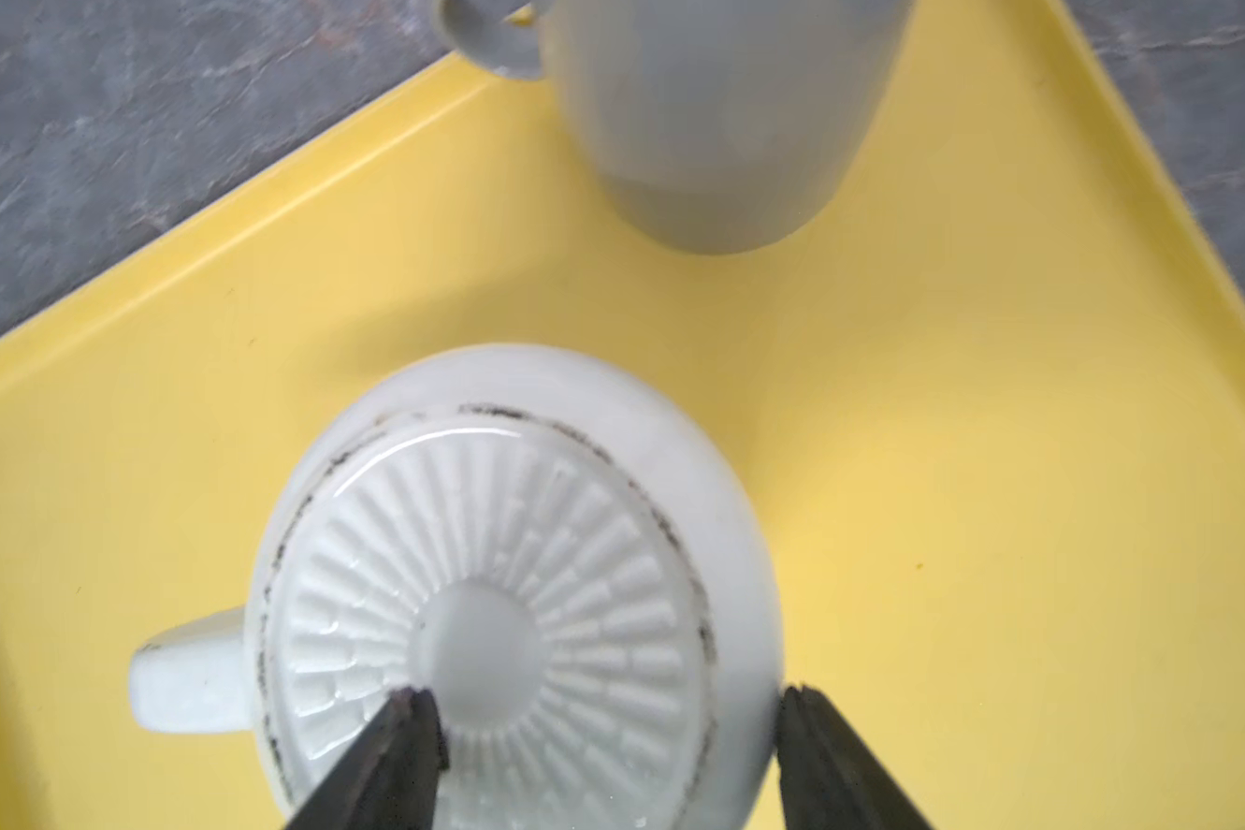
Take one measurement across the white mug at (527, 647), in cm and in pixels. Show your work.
True span ≈ 8.2 cm
Opposite edges: (290, 482), (751, 803)
Apparent span = √((751 - 290)² + (803 - 482)²) = 562 px
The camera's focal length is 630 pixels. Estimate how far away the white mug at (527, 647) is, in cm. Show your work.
Depth = focal length · true span / apparent span = 630 · 8.2 / 562 = 9.2 cm
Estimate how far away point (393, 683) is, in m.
0.095
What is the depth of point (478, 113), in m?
0.194
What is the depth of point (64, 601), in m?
0.211
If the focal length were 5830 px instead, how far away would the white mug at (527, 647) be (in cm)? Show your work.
Depth = focal length · true span / apparent span = 5830 · 8.2 / 562 = 85.1 cm
